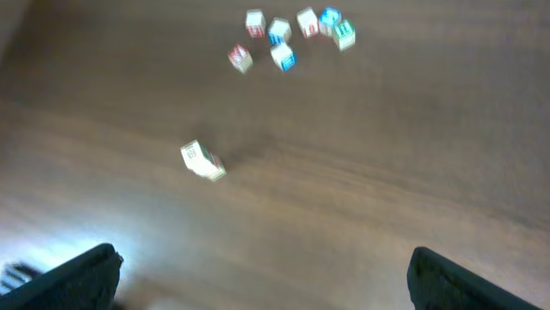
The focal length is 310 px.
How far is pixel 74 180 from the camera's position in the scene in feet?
1.999

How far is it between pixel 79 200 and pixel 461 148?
0.689 metres

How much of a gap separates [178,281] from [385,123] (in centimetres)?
42.9

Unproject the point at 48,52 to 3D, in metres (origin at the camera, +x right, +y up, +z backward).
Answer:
(-0.575, 0.261, -0.740)

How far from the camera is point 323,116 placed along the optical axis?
1.739 ft

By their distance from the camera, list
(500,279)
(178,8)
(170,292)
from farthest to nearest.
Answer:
(178,8) → (170,292) → (500,279)

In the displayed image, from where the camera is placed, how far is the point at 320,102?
1.767 ft

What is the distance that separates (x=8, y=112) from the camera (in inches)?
27.95

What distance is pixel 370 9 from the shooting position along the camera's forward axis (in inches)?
22.37

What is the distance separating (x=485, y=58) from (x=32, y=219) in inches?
35.12

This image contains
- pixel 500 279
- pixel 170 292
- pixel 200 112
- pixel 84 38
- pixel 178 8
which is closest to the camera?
pixel 500 279

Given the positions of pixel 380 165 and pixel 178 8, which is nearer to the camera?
pixel 380 165

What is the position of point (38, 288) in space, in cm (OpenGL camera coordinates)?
(-5.0, -2.8, -6.3)

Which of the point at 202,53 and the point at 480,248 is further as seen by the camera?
the point at 202,53

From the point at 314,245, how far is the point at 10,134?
74.1cm

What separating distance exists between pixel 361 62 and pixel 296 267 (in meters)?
0.362

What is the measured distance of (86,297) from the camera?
78 mm

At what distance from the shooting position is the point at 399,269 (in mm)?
441

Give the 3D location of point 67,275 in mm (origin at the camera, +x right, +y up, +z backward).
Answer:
(-49, -28, -70)

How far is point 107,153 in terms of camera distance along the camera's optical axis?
0.609m

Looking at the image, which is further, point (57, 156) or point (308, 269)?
point (57, 156)

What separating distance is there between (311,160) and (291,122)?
3.11 inches

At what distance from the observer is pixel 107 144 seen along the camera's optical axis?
2.019ft
